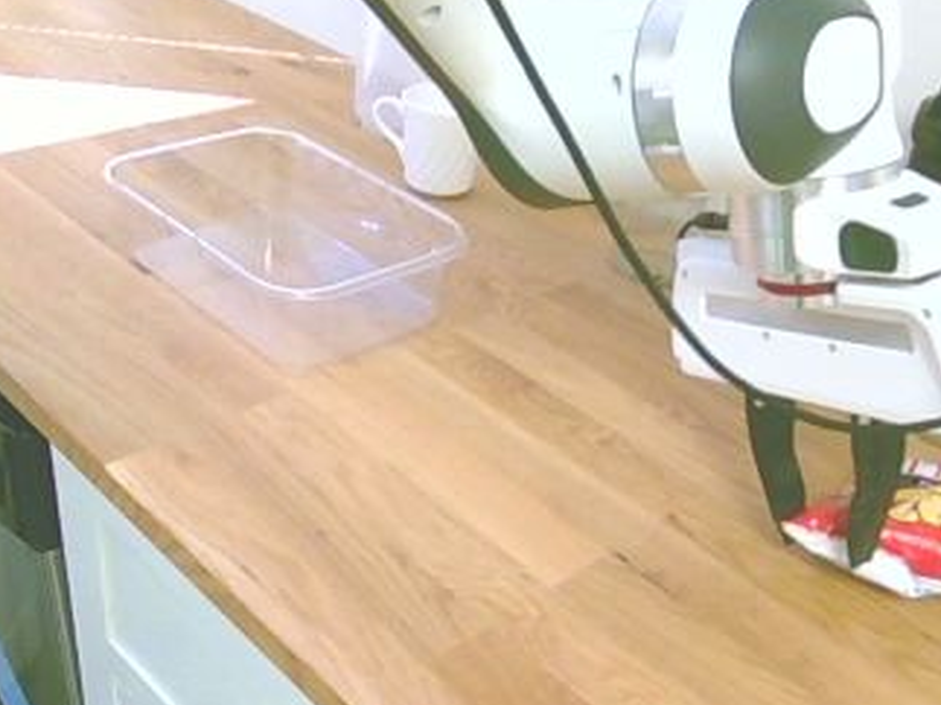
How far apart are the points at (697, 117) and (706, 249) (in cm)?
19.1
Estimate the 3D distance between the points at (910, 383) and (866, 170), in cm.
10.4
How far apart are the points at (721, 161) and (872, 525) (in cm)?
24.1
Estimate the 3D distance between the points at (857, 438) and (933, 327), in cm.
9.2
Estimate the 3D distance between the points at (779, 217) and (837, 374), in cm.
9.0
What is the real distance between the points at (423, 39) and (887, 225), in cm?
22.6
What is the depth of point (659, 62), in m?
0.464
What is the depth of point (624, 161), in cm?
49.8
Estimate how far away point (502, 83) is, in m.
0.508
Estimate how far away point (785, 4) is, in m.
0.444
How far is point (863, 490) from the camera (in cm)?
60.4
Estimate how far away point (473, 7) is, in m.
0.477
